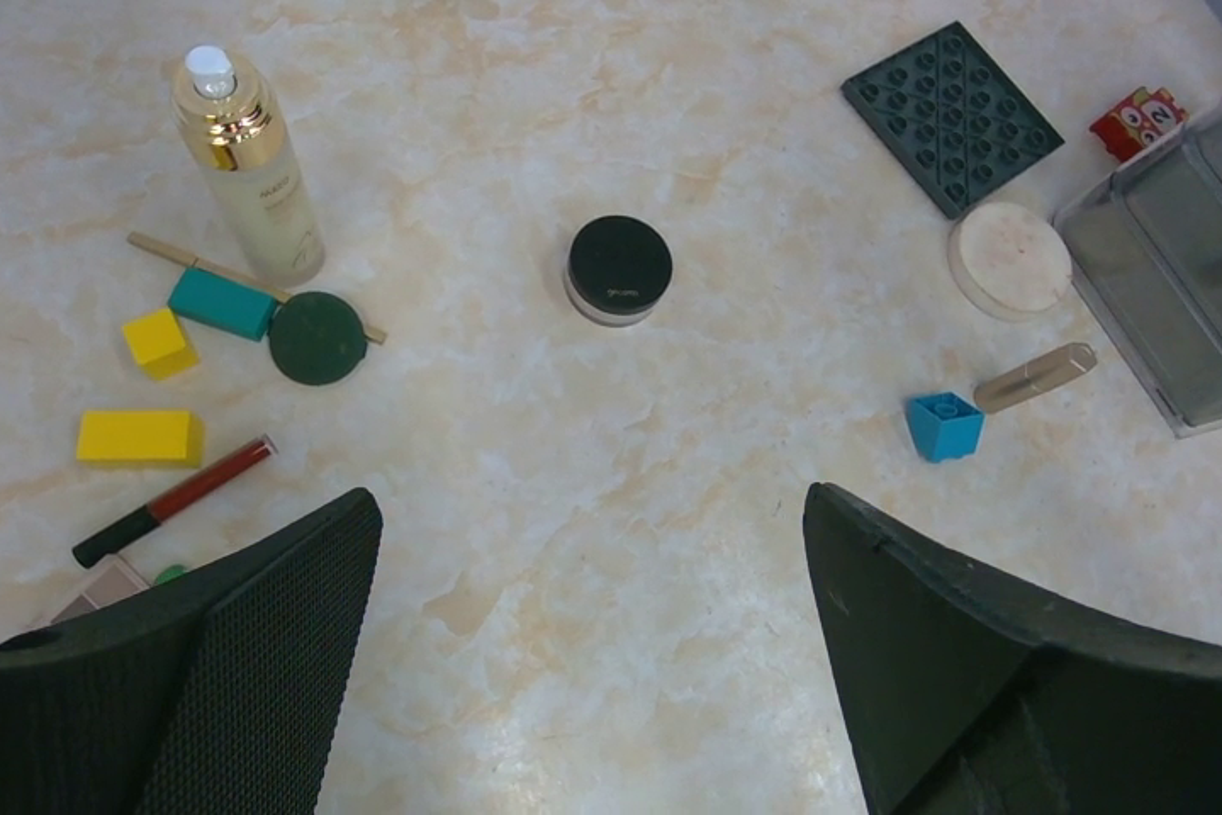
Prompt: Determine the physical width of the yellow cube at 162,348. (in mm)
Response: 27 mm

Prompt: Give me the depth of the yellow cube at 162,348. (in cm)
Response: 37.5 cm

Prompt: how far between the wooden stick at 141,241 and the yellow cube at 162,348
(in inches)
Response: 3.2 in

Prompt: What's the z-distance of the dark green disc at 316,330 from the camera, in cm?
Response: 40.7 cm

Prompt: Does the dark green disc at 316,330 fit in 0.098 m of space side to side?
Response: yep

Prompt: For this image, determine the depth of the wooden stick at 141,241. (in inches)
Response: 16.2 in

